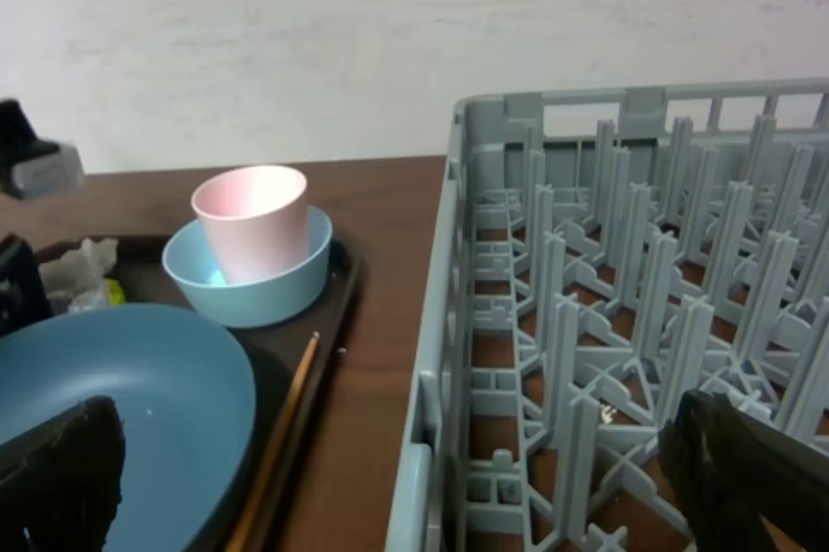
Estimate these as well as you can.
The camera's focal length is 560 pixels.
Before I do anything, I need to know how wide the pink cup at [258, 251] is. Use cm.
7

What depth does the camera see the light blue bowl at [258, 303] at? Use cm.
36

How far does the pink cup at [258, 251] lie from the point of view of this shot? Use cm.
35

